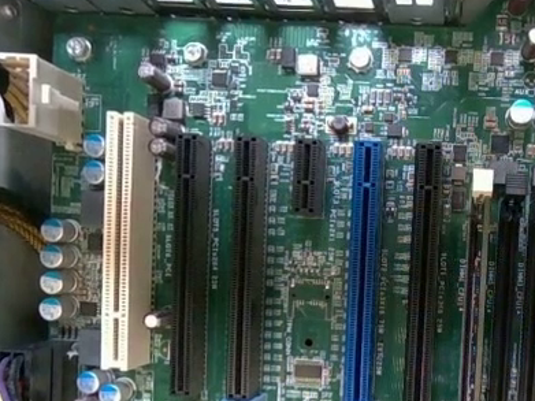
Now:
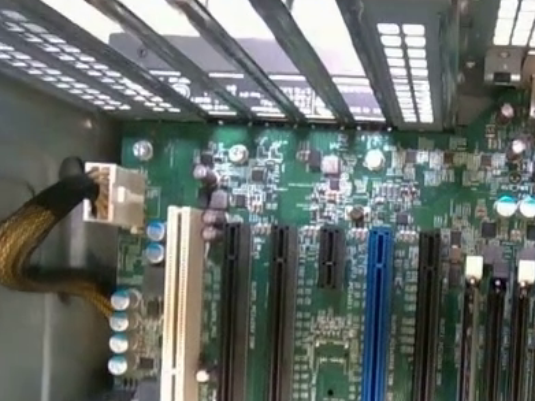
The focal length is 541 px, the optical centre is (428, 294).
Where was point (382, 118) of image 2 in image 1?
[371, 4]
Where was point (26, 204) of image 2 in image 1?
out of view
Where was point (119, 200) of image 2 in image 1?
[43, 101]
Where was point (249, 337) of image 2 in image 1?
[211, 276]
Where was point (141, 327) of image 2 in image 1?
[81, 265]
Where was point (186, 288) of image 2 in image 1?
[130, 212]
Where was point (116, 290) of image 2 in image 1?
[48, 219]
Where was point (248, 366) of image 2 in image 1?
[210, 310]
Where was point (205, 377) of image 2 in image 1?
[155, 322]
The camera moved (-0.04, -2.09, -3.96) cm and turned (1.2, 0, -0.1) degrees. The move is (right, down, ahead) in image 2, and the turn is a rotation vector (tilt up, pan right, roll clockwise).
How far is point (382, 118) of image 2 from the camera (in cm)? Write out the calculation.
Match in image 1: (371, 4)
Lens distortion: small
Corrected for the turn = (371, 4) rotated by (-1.2, 0, 0.1) degrees = (372, 18)
Parallax in y = 18 - 118 = -100 px
Pixels from centre = 18 - 294 = -276 px
Depth = (focal length × move down - pixels from centre × move ahead) / parallax = (541 × (-2.09) - (-276) × (-3.96)) / (-100) = (-1130.69 - 1092.96) / (-100) = -2223.65 / (-100) = 22.2 cm
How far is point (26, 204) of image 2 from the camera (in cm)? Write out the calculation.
Match in image 1: out of view, so can't triangulate
Estimated depth ≈ 16.6 cm
